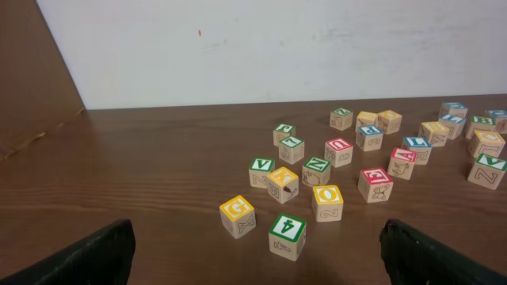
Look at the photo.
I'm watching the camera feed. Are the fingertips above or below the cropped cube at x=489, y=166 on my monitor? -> below
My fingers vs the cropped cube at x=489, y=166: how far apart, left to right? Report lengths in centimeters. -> 29.0 cm to the right
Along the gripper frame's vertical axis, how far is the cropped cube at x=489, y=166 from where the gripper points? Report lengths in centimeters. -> 9.3 cm down
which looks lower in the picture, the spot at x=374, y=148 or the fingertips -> the fingertips
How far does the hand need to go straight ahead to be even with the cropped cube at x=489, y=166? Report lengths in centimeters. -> 20.0 cm
